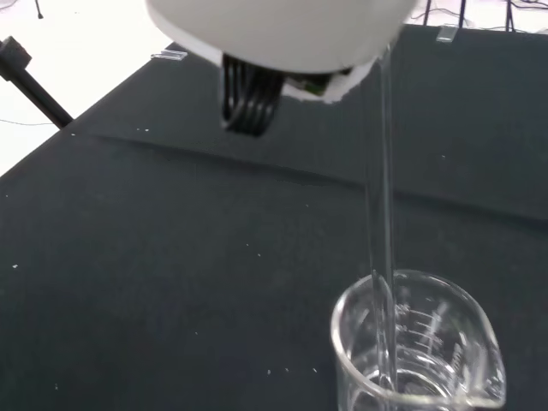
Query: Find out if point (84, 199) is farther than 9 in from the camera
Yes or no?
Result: Yes.
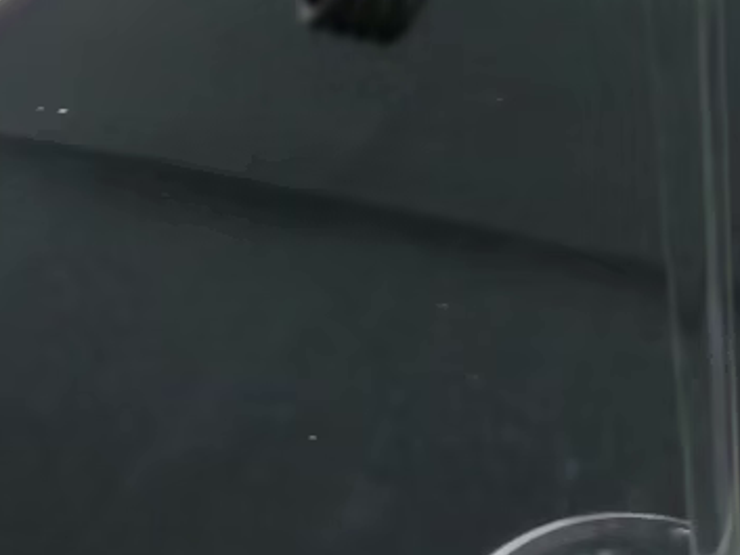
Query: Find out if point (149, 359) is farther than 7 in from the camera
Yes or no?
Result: Yes.
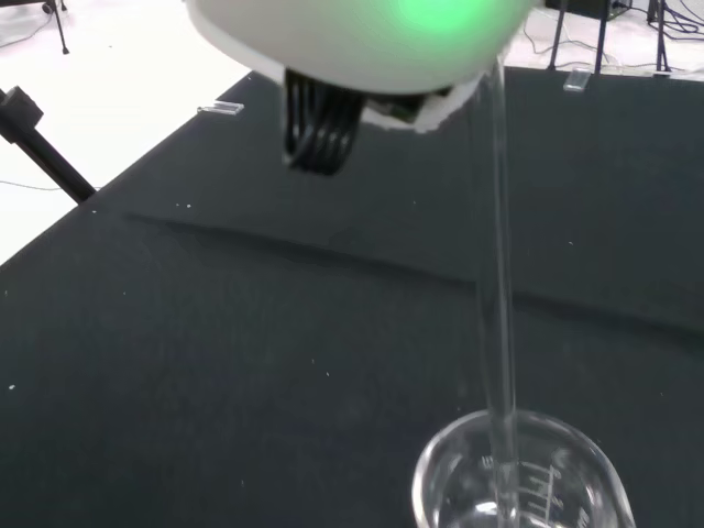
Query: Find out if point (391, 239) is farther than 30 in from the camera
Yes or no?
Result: No.
